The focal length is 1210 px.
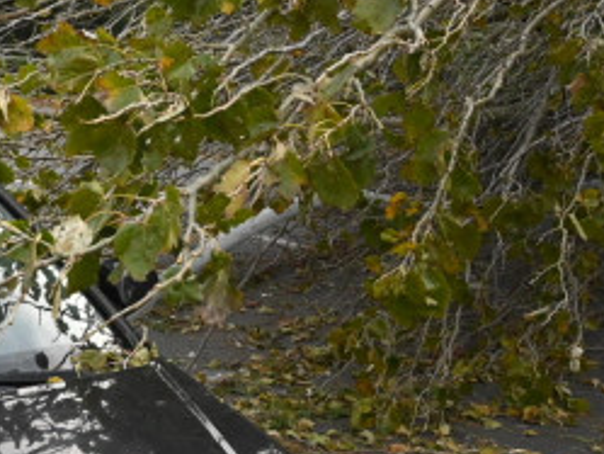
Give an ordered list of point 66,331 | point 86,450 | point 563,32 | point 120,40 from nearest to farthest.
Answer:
1. point 86,450
2. point 66,331
3. point 120,40
4. point 563,32

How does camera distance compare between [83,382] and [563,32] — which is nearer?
[83,382]

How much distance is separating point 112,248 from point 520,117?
414 centimetres

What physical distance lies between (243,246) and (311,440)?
154cm

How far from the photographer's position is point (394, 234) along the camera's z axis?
4761 mm

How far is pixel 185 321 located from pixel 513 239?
8.19 ft

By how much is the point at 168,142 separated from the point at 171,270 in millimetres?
344

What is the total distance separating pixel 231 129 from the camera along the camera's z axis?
10.9 feet

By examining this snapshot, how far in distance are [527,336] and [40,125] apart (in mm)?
2689

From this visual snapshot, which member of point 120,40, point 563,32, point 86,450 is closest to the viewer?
point 86,450

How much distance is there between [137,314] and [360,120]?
1.09 metres

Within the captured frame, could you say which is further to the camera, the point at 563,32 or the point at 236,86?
the point at 563,32

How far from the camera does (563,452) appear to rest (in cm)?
582

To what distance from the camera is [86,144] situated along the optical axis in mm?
2956

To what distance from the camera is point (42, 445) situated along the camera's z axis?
8.43 feet

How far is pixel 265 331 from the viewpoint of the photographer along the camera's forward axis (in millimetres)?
7988

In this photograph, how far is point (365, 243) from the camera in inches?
275

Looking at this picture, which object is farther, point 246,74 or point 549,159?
point 549,159

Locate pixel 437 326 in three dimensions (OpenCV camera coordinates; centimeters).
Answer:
(66, 48, 613)

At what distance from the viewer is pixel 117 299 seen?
3481 mm

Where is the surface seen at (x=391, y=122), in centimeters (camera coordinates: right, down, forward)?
(37, -44, 508)

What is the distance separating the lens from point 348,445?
5.73 meters

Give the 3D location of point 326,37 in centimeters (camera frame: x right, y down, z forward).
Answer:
(11, -87, 553)
